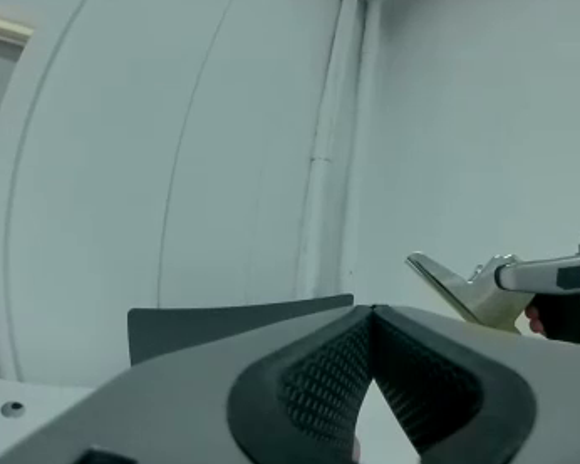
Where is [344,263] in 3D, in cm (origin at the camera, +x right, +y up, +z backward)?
(29.4, -18.2, -139.7)

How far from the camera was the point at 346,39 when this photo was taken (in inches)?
50.67

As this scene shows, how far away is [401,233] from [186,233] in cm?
106.5

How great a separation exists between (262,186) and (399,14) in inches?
70.41

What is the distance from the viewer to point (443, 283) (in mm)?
215

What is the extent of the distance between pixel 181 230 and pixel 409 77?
1587 millimetres

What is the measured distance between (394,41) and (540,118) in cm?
123.8

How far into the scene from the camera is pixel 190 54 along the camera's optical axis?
93.9 centimetres

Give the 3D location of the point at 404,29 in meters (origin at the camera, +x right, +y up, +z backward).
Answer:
(0.770, 1.524, -1.377)

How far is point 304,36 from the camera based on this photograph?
1217mm

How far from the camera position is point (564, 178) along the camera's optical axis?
2.254 feet

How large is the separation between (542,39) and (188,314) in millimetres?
2188

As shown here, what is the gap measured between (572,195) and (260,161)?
1.478 m

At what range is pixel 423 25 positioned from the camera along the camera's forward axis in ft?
4.148

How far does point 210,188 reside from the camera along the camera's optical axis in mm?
1067

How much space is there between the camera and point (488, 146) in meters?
0.967

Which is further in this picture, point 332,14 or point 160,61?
point 332,14

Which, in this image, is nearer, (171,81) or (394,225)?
(171,81)

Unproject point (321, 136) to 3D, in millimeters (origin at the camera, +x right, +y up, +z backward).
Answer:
(149, 509, -1289)

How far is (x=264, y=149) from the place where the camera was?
1.178 m

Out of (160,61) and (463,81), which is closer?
(160,61)
